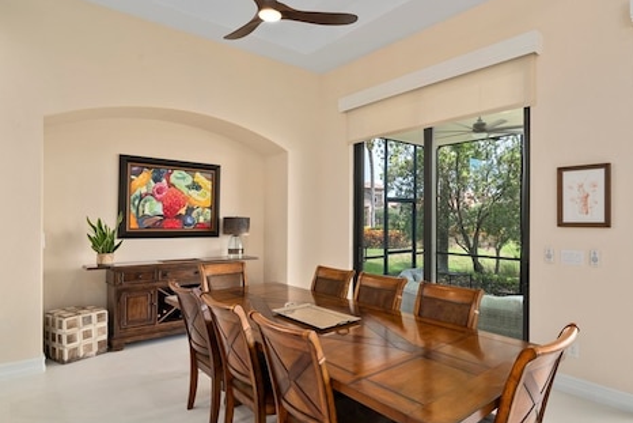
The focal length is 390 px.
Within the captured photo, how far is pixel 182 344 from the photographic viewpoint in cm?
434

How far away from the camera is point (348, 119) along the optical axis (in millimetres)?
5160

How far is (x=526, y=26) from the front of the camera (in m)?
3.33

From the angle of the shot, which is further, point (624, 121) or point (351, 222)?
point (351, 222)

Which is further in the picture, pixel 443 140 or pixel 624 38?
pixel 443 140

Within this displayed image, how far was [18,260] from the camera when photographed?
3529mm

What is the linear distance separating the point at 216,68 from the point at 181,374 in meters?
3.30

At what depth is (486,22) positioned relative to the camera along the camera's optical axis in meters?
3.61

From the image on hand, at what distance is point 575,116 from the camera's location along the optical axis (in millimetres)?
2997

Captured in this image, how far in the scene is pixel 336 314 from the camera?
2492mm

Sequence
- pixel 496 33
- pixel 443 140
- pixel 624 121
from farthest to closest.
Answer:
pixel 443 140 → pixel 496 33 → pixel 624 121

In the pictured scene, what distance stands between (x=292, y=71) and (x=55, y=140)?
112 inches

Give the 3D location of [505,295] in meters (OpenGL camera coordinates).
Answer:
(1.81, -0.81, -3.65)

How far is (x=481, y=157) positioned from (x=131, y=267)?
12.2 feet

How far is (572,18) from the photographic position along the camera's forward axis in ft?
9.96

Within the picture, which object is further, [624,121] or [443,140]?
[443,140]

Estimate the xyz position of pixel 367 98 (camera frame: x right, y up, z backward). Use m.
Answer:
(0.62, 1.35, -4.77)

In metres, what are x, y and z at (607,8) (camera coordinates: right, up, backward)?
(2.15, 1.48, -2.85)

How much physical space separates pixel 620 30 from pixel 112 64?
437 centimetres

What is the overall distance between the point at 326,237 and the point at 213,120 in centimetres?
204

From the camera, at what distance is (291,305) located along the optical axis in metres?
2.76

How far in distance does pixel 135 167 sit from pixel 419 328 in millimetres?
3785

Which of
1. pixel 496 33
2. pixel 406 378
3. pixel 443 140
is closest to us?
pixel 406 378
